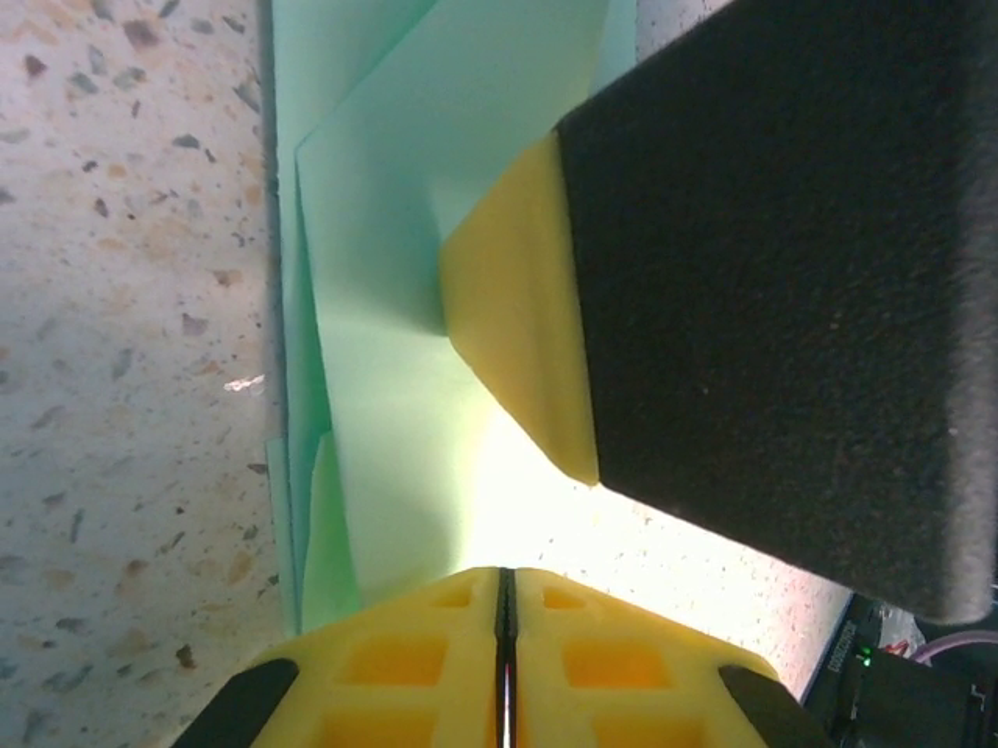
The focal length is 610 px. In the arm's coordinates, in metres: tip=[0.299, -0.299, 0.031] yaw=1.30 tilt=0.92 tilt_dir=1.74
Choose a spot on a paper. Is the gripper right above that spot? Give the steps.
Paper: pixel (390, 390)
Going straight down, the gripper lands at: (416, 558)
Error right in the picture ≈ -0.005 m
Error up in the picture ≈ 0.031 m
Picture right, in the arm's axes = (cos(yaw), sin(yaw)) = (cos(1.30), sin(1.30)) = (0.267, 0.964)
Picture up, in the arm's axes = (-sin(yaw), cos(yaw)) = (-0.964, 0.267)
Move = error right × picture right + error up × picture up = -0.005 × (0.267, 0.964) + 0.031 × (-0.964, 0.267) = (-0.031, 0.003) m
Target = tip + move = (0.299, -0.299) + (-0.031, 0.003) = (0.268, -0.296) m
Distance to move = √((-0.031)² + 0.003²) = 0.031 m
Lined up (within 0.02 m)? 0.031 ≥ 0.02, so no
